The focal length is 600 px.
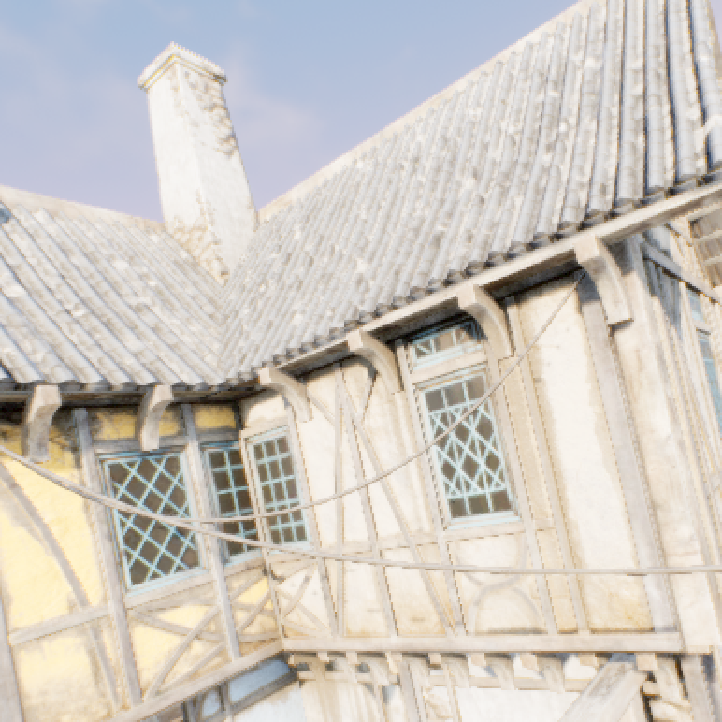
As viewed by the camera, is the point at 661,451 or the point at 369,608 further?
the point at 369,608

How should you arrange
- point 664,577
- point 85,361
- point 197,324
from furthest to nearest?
point 197,324 → point 85,361 → point 664,577

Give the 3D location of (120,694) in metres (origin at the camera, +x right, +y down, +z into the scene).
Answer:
(-2.10, 2.94, 5.15)

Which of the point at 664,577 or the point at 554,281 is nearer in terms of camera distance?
the point at 664,577

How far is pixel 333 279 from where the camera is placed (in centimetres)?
631

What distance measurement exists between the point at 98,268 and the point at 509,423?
17.7ft

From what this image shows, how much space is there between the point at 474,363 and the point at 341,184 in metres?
4.09

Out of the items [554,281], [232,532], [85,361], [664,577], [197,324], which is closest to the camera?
[664,577]

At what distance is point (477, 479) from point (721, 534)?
1988mm

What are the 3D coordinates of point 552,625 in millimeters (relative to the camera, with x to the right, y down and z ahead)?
(1541, 2124, 4434)

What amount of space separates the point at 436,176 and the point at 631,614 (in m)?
4.58

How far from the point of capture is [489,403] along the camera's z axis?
4930 millimetres

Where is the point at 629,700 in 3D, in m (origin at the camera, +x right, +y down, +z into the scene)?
(2.07, 2.61, 4.11)

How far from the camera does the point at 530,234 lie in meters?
4.38

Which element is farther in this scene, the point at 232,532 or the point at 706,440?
the point at 232,532

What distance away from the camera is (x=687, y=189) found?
367cm

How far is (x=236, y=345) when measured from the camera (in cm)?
703

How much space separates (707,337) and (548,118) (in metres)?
2.81

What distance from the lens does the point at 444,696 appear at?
580 cm

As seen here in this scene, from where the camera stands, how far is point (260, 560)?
6629 mm

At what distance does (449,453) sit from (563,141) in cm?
277

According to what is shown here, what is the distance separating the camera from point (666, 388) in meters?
4.22

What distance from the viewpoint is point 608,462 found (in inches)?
167
